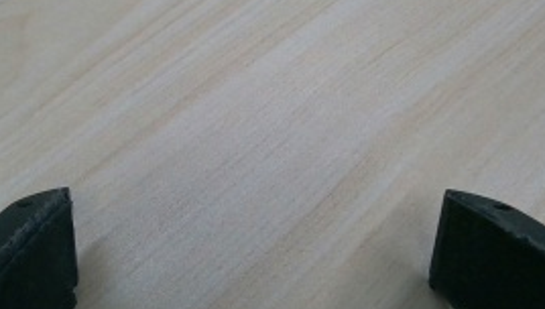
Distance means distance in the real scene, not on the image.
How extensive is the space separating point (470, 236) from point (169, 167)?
9.3 cm

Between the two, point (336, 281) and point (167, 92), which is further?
point (167, 92)

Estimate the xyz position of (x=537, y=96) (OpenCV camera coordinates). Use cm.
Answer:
(9.8, -2.1, 18.0)

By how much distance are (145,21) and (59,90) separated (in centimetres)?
4.7

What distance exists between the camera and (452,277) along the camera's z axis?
104 millimetres

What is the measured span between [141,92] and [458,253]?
11.8 cm

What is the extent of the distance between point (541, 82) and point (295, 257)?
12.1cm

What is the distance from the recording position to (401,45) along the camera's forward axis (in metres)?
0.19

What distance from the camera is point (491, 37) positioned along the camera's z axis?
0.19m

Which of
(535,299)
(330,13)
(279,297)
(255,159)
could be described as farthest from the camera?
(330,13)

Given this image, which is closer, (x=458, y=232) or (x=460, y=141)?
(x=458, y=232)

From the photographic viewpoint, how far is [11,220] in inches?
3.05

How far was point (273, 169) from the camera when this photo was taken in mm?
153

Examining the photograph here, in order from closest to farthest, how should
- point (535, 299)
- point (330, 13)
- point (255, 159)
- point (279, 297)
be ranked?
point (535, 299), point (279, 297), point (255, 159), point (330, 13)

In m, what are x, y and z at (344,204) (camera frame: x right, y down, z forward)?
(0.023, 0.017, 0.149)

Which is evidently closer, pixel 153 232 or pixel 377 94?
pixel 153 232

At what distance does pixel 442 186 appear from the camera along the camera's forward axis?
157 millimetres

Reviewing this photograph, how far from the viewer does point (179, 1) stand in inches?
7.45

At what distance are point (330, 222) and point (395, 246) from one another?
0.02m

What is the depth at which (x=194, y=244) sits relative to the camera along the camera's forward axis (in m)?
0.14

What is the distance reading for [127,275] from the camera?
5.06 inches

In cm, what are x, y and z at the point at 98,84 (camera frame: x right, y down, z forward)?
(-6.7, -2.7, 16.3)

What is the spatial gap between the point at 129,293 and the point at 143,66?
8.9 cm
